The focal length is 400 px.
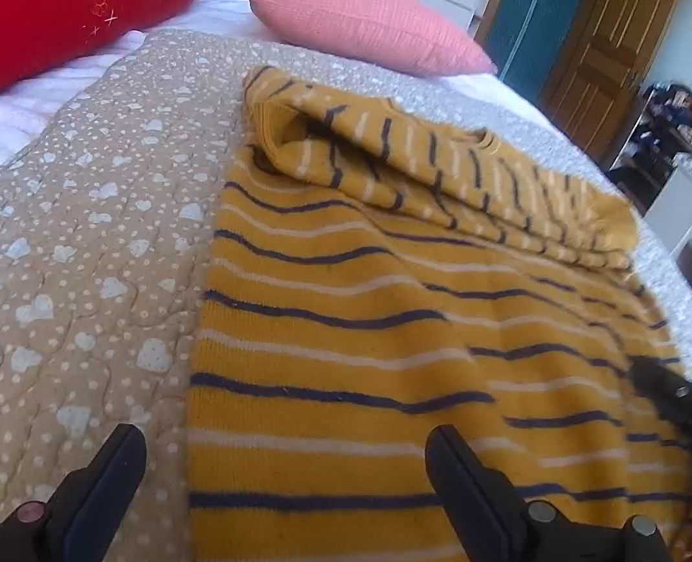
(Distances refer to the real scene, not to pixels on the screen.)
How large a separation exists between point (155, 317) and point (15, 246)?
0.305 feet

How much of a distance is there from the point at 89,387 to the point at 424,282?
173 millimetres

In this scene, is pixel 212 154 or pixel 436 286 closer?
pixel 436 286

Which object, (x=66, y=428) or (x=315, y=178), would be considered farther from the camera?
(x=315, y=178)

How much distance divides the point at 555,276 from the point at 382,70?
0.449 m

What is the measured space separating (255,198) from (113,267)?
9.1cm

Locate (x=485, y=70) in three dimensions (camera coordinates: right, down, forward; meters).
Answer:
(0.257, -0.371, 0.603)

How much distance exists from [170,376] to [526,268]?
24.2 cm

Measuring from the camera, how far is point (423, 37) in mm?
564

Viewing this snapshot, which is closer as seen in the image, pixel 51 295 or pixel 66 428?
pixel 66 428

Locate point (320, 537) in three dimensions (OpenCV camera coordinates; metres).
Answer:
(-0.006, 0.079, 0.104)

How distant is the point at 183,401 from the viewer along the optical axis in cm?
12.9

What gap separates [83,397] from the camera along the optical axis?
0.114 m

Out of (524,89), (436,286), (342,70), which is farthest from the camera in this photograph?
(524,89)

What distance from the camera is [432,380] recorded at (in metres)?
0.157

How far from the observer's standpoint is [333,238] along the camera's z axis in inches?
8.22

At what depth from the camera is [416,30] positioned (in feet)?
1.829

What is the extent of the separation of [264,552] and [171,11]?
2.821ft

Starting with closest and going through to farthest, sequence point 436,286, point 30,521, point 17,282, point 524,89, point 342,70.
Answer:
point 30,521 < point 17,282 < point 436,286 < point 342,70 < point 524,89

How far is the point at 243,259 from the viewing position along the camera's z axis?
183mm

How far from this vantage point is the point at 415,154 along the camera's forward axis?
29.8 cm

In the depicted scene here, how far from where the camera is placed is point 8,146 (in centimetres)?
20.6

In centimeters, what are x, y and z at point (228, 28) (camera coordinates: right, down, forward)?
(-21.0, -51.4, 65.7)
